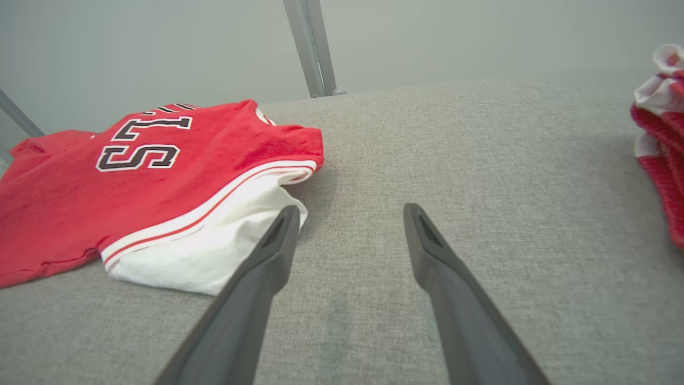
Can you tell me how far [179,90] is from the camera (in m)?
0.704

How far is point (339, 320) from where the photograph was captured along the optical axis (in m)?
0.133

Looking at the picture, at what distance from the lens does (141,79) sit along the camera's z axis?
0.687 m

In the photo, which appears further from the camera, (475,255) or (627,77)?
(627,77)

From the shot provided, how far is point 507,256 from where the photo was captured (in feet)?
0.464

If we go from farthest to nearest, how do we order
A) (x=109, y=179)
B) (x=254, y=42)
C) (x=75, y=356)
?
(x=254, y=42) → (x=109, y=179) → (x=75, y=356)

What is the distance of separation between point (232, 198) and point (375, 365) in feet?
0.414

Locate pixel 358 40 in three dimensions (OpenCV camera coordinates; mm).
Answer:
(40, -340, 590)

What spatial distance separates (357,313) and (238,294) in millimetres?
84

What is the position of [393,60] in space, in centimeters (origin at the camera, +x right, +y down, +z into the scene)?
(12.4, -30.5, 61.3)

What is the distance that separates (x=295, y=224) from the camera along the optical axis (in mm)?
98

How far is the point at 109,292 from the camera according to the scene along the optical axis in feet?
0.559

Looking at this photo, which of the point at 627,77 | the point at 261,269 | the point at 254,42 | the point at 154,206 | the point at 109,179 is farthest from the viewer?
the point at 254,42

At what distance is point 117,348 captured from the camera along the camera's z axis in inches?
5.64

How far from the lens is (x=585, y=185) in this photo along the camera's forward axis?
0.544 ft

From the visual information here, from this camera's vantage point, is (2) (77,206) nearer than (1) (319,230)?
No

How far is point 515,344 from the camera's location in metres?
0.057

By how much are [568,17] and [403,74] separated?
0.343m

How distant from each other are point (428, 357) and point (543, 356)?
0.160 feet

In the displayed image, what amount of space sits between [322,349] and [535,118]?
9.77 inches

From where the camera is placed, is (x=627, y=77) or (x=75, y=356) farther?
(x=627, y=77)

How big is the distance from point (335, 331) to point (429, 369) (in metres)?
0.045

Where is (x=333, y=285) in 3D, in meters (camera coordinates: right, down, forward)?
(-0.004, 0.052, 0.147)
